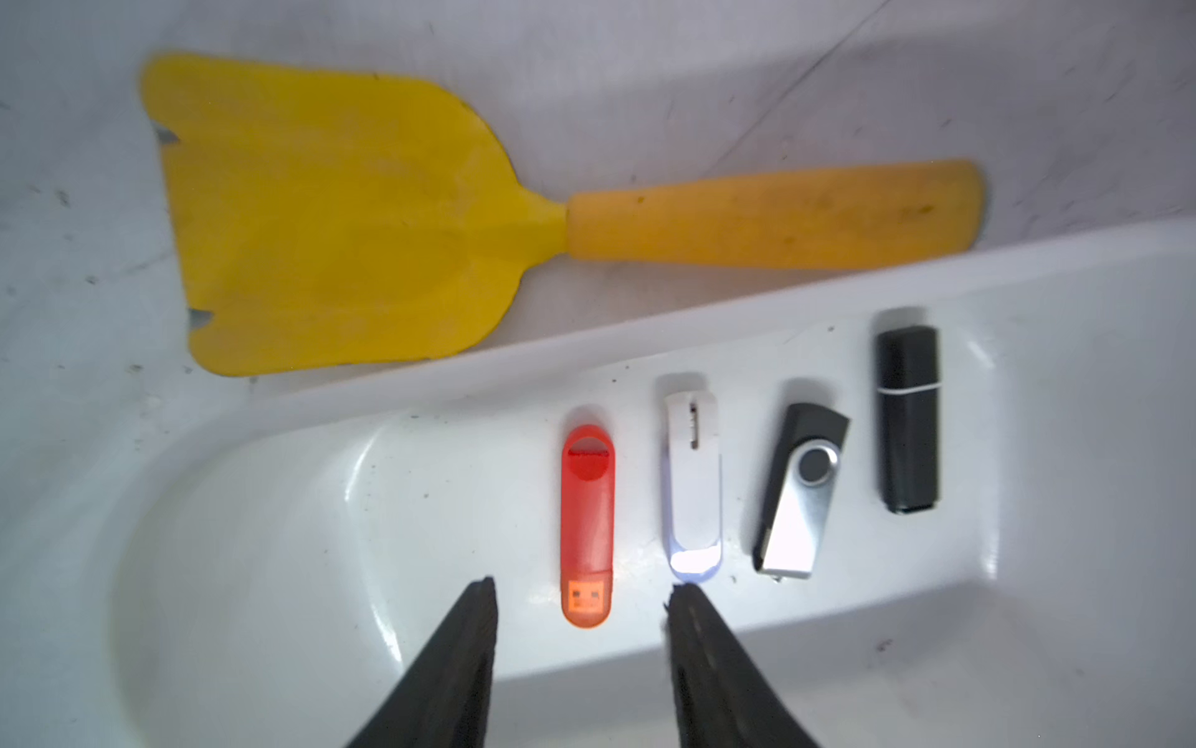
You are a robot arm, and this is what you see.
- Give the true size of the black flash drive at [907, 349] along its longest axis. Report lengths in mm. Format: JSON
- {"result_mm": 57}
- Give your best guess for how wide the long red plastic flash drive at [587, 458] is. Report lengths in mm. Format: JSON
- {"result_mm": 17}
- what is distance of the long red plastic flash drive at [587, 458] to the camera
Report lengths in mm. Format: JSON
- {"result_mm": 133}
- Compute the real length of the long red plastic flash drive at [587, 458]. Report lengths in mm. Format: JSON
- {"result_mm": 65}
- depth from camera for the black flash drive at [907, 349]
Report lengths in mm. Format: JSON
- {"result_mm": 129}
